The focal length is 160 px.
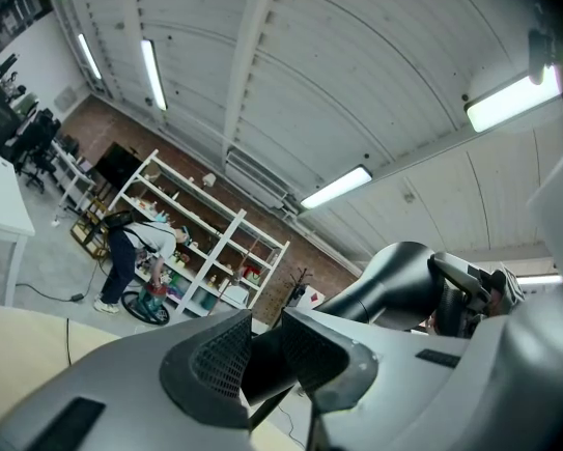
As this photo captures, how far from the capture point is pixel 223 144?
2.396m

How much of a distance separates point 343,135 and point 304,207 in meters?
1.720

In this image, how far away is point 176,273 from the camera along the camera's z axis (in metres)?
2.307

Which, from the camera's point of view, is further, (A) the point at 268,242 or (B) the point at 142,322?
(A) the point at 268,242

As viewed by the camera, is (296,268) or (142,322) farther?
(296,268)

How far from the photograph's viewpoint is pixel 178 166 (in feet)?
9.413

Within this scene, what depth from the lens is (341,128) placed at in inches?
59.02

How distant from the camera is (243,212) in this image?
2555 mm

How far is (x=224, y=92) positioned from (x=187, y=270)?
2858 mm

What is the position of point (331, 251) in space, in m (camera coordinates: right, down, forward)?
(1.147, 0.586, 3.482)

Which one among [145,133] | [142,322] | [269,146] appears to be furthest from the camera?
[145,133]

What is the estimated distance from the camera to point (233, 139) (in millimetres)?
2446

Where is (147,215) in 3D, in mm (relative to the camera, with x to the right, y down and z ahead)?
(-2164, -201, 2009)

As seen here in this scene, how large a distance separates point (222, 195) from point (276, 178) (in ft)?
4.153

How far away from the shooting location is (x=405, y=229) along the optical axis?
7.119 ft

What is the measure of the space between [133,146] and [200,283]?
3.498 meters

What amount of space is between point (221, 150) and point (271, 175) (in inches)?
50.00

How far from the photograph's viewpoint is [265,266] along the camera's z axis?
2856 mm

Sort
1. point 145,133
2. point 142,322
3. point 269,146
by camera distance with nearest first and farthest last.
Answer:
point 142,322 → point 269,146 → point 145,133

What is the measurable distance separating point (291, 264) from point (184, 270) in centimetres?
225.2

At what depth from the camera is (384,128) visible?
1.252m

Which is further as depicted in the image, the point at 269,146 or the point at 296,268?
the point at 296,268

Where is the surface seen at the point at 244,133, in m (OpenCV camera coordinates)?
(-0.565, -1.479, 2.240)
